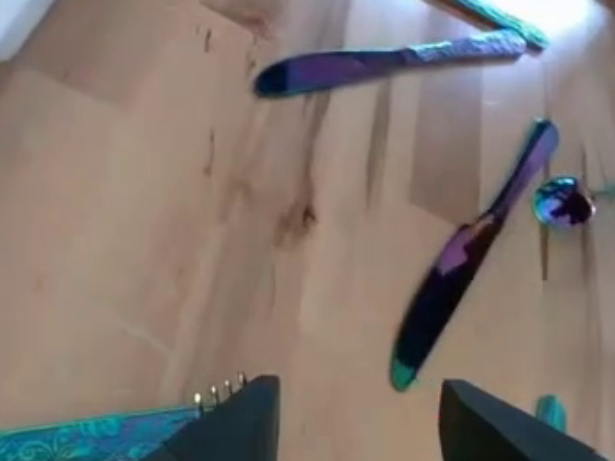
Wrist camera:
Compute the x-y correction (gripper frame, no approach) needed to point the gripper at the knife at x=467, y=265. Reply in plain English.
The alignment correction needed for the knife at x=467, y=265 in gripper coordinates is 7 cm right and 2 cm down.
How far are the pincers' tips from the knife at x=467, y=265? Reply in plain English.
From the end effector fingertips to the knife at x=467, y=265 it is 19 cm.
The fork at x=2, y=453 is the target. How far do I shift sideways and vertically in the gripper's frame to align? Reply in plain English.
The alignment correction needed for the fork at x=2, y=453 in the gripper frame is 10 cm left and 4 cm down.
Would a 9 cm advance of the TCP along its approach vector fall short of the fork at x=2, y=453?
no
